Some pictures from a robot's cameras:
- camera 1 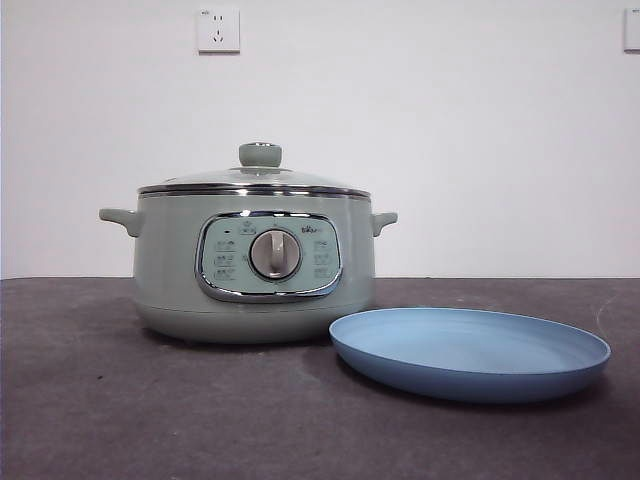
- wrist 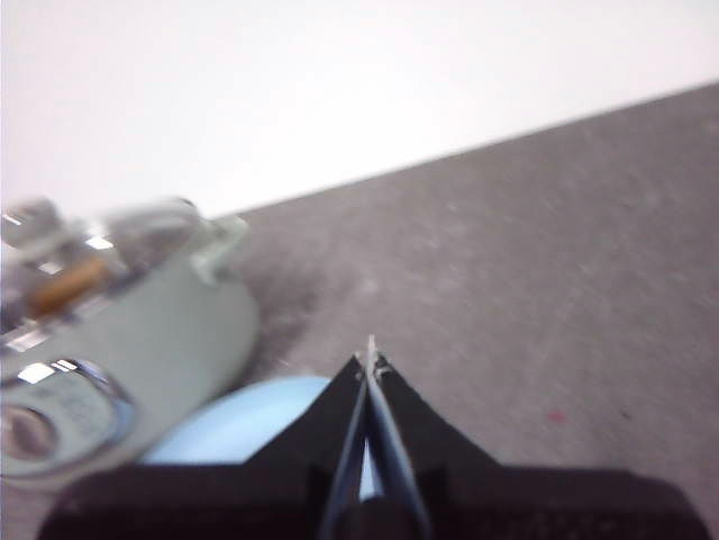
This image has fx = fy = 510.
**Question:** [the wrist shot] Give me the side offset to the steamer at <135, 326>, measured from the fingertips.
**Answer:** left 6.3 inches

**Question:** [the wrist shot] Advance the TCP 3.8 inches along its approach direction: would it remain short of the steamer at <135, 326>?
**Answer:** yes

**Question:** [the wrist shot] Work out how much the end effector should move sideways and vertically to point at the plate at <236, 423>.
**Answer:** left 3.8 inches / down 6.7 inches

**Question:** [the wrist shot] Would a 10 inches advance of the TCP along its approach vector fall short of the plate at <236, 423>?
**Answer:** no

